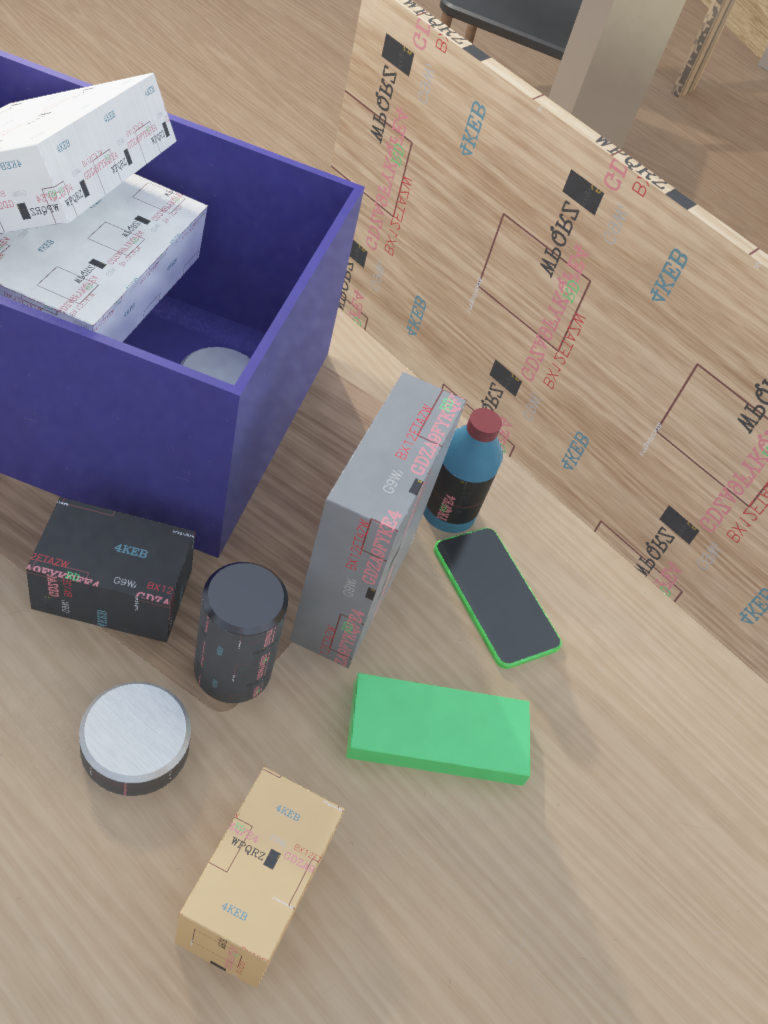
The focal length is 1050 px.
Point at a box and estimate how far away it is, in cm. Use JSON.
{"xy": [111, 569], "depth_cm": 85.8}
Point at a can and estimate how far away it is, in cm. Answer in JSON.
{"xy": [134, 738], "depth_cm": 80.7}
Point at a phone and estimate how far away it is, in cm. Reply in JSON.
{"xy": [497, 598], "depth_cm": 98.8}
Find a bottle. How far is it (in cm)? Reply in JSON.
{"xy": [466, 473], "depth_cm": 96.2}
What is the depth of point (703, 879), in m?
0.869
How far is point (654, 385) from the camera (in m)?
1.285
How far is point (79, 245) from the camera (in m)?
0.926
